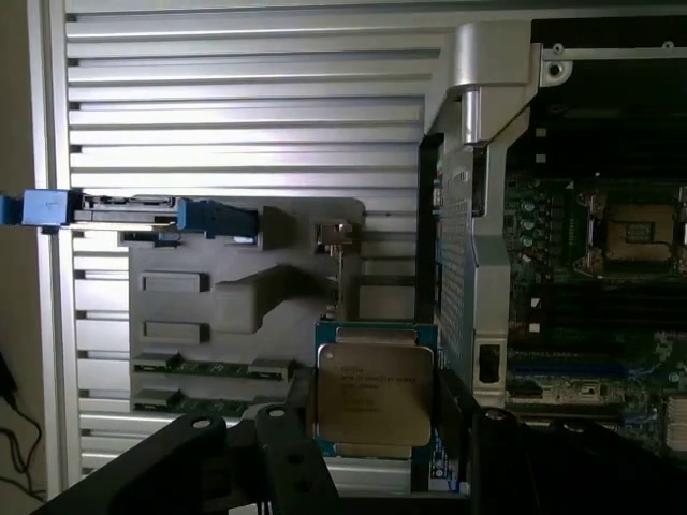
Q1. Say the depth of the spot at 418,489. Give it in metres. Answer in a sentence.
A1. Along the camera's viewing axis, the spot at 418,489 is 0.379 m out.

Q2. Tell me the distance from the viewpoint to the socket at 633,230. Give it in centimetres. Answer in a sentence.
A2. From the viewpoint of this photo, the socket at 633,230 is 34.2 cm away.

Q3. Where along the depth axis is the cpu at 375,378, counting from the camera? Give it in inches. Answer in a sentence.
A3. The depth of the cpu at 375,378 is 5.4 in.

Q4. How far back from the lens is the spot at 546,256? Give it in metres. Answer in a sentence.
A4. The spot at 546,256 has a depth from the camera of 0.352 m.

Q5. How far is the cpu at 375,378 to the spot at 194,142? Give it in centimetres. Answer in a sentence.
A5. Measured point to point, the cpu at 375,378 and the spot at 194,142 are 32.4 cm apart.

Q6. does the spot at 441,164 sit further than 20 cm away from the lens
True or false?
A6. True

